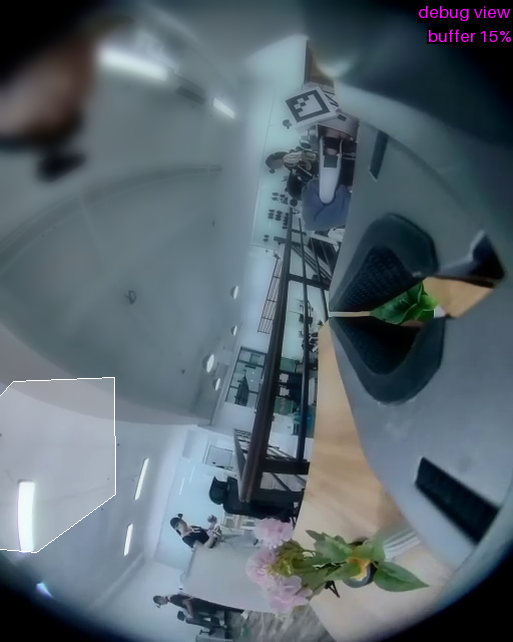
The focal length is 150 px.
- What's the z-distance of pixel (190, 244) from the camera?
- The distance from the camera to pixel (190, 244) is 379 centimeters.
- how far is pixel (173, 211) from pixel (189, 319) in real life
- A straight line from pixel (189, 319) to pixel (173, 211) would be 309 centimeters long.
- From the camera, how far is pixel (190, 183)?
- The distance between the lens and pixel (190, 183) is 281 centimeters.
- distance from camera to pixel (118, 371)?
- The scene depth at pixel (118, 371) is 219 centimeters.
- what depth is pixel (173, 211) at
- In camera coordinates, pixel (173, 211) has a depth of 272 centimeters.
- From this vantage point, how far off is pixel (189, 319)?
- From the viewpoint of this photo, pixel (189, 319) is 465 centimeters away.
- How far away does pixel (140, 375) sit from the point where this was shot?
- The range from the camera to pixel (140, 375) is 282 centimeters.
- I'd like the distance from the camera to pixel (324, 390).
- The distance from the camera to pixel (324, 390) comes out to 60 centimeters.
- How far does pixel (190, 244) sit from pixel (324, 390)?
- Between pixel (324, 390) and pixel (190, 244), the distance is 450 centimeters.
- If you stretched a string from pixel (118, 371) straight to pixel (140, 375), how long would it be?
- Pixel (118, 371) and pixel (140, 375) are 69 centimeters apart.
